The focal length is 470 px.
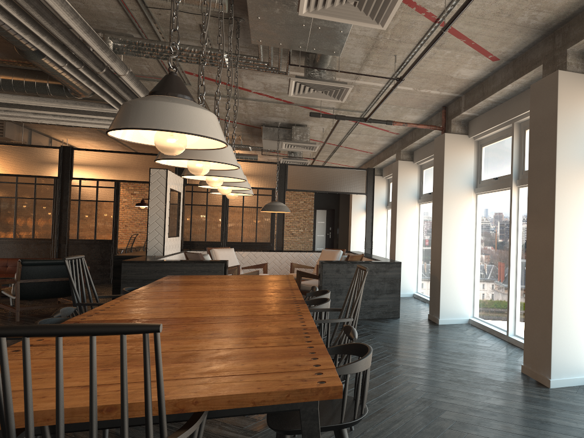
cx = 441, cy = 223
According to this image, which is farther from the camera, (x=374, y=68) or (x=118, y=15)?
(x=374, y=68)

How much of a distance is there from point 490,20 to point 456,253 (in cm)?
339

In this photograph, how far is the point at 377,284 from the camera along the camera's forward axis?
690 centimetres

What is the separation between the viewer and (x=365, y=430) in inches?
119

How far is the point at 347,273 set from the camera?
6755 mm

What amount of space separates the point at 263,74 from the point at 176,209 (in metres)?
3.47

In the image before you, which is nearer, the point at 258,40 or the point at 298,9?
the point at 298,9

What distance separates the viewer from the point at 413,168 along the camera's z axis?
30.8ft

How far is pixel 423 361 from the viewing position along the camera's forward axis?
467 centimetres

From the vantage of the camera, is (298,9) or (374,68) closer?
(298,9)

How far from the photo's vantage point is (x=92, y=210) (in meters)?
10.1

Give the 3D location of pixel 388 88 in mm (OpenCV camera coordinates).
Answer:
(-695, -1731, 6079)

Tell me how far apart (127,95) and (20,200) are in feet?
22.5

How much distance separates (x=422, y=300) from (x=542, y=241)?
4970mm

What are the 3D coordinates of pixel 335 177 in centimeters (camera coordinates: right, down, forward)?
(-245, -106, 1085)

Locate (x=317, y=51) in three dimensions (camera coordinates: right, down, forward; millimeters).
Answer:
(-1126, -1543, 4251)

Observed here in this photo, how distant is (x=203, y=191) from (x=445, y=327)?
7437 mm

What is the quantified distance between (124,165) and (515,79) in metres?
8.42

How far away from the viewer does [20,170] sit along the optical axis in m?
8.88

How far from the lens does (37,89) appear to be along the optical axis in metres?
5.43

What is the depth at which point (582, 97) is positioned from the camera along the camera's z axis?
13.4 feet

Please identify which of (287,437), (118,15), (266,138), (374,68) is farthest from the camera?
(266,138)

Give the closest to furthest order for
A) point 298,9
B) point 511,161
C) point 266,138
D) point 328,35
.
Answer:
point 298,9, point 328,35, point 511,161, point 266,138
